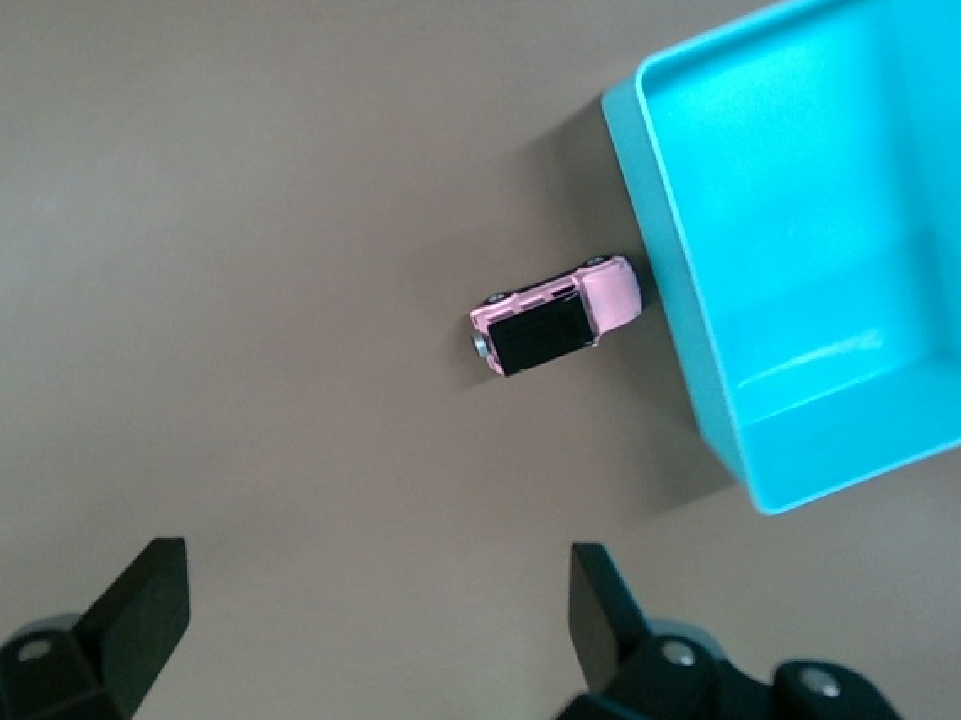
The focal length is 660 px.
(1) What distance separates the pink jeep toy from the camera, in cm? Roughly is fine. Use a full sentence.
Solution: The depth of the pink jeep toy is 47cm.
(2) how to center the jaws on the pink jeep toy? left or right, up or down, how much
In cm, please. Roughly is fine. Use a full sentence.
Solution: In the plane normal to the approach direction, the tool must move to align with the pink jeep toy by 11cm right and 2cm up.
(3) What left-right and up-down translation of the end effector aligns it with the turquoise bin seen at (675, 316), leaving depth alone, in cm? Roughly is fine. Use a full sentence.
Solution: To face the turquoise bin head-on, the hand should translate 20cm right and 2cm up.
(4) How far in front of the end effector tip, along its axis, is the turquoise bin, in cm? Roughly is fine. Use a full sentence.
Solution: Along the gripper's pointing direction, the turquoise bin lies ahead of the fingertips by 33cm.
